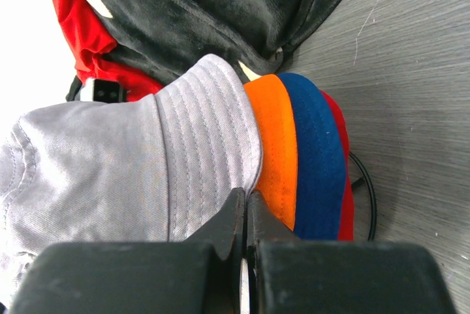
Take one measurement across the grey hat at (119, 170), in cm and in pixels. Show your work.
Actual span ≈ 12.7 cm
Opposite edges: (0, 215), (255, 120)
Span in the image = √((255 - 0)² + (215 - 120)²) = 272 px
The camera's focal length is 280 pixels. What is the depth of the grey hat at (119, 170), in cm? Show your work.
Distance from the camera = focal length · actual span / span in the image = 280 · 12.7 / 272 = 13.1 cm
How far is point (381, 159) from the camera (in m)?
0.250
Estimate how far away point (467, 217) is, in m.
0.185
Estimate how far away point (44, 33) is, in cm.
67.8
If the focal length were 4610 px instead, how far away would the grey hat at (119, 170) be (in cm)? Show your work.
Distance from the camera = focal length · actual span / span in the image = 4610 · 12.7 / 272 = 215.2 cm
